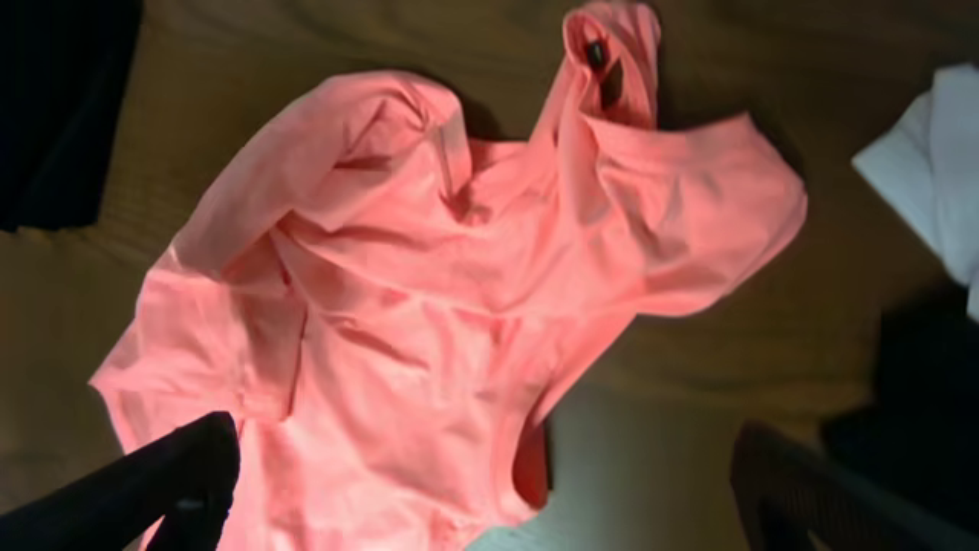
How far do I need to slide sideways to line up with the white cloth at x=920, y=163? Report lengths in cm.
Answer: 23.7cm right.
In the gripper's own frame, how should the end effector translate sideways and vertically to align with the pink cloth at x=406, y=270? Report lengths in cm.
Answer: 5.9cm left, 7.7cm down.
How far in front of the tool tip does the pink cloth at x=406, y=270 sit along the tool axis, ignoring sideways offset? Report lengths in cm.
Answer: 25.8cm.
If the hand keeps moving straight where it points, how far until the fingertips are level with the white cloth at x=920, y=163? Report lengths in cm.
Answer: 20.0cm.
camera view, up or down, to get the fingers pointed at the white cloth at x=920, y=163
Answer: Up.
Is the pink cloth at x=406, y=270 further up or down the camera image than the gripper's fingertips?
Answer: Up.
